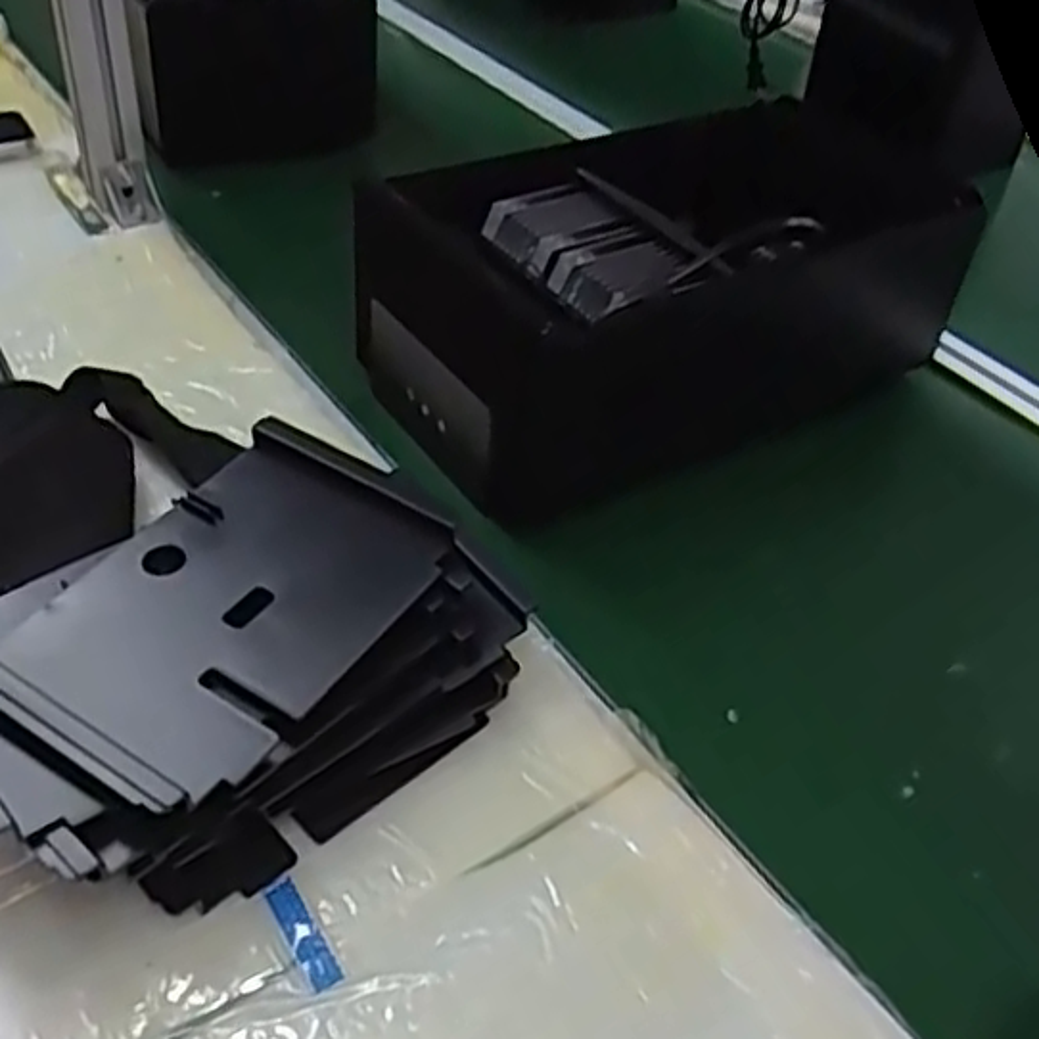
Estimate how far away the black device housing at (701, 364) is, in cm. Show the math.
Edge pixels: (355, 341), (986, 215)
Physical size: about 40.6 cm
Size in pixels = sqrt((986 - 355)^2 + (341 - 215)^2) = 643 px
Focal length: about 1090 px
Distance = focal length * physical size / size in pixels = 1090 * 40.6 / 643 = 68.8 cm
